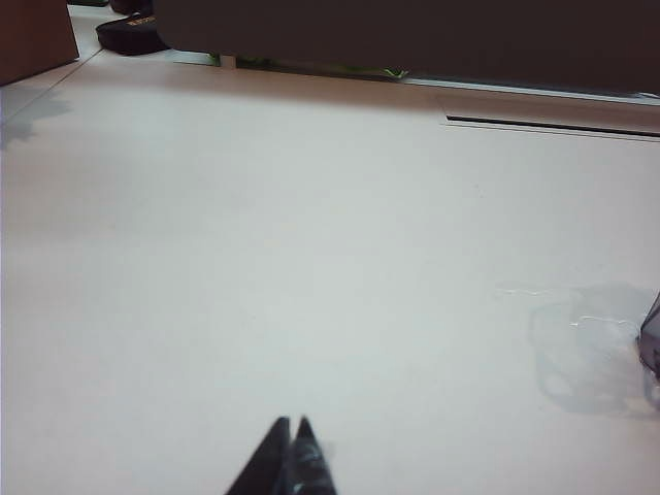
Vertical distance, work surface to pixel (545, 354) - 0.0 inches
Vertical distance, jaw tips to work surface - 6.1 inches
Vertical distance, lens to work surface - 9.5 inches
